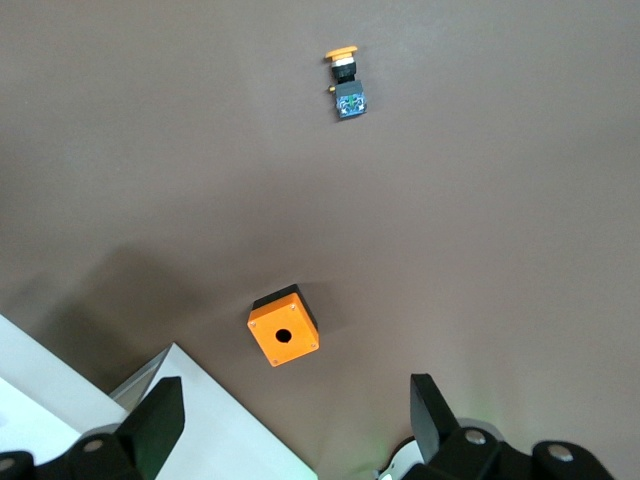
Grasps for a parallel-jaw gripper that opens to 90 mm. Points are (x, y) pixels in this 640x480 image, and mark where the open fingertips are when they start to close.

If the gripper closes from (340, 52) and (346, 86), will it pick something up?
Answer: No

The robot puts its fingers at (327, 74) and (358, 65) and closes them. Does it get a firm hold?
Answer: Yes

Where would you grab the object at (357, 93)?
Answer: [[320, 89], [367, 79]]

